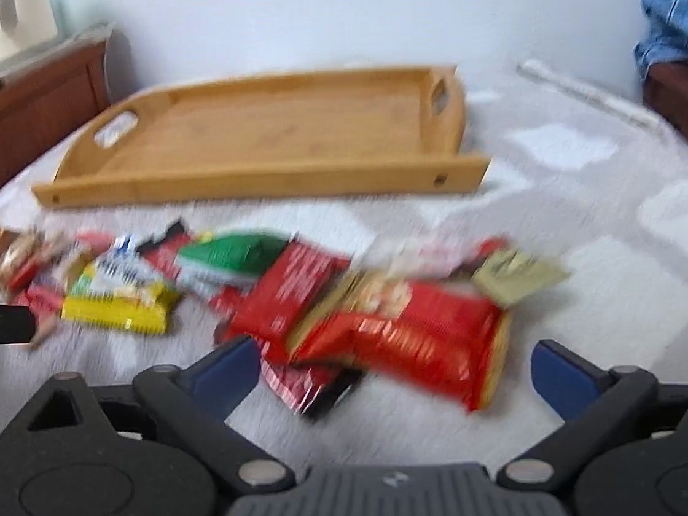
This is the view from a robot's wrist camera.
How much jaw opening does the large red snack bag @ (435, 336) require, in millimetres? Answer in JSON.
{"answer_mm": 41}
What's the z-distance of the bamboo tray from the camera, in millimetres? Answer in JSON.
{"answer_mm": 384}
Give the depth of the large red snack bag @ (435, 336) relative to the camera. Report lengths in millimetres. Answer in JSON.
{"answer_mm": 181}
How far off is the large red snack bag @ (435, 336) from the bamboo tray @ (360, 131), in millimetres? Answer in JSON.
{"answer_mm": 245}
